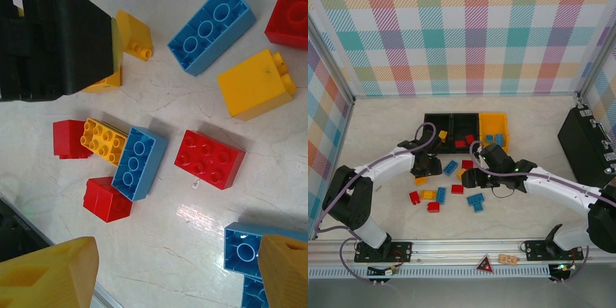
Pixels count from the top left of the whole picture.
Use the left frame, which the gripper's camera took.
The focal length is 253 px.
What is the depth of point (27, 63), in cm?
13.3
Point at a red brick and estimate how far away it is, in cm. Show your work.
Location: (210, 159)
Edge pixels: (179, 148), (237, 171)
Apparent size = √((237 − 179)² + (171 − 148)²) = 62 px
True size ≈ 5.0 cm
Depth = focal length × true size ÷ apparent size = 253 × 5.0 ÷ 62 = 20.4 cm
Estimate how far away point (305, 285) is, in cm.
6.3
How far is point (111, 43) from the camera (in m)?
0.17
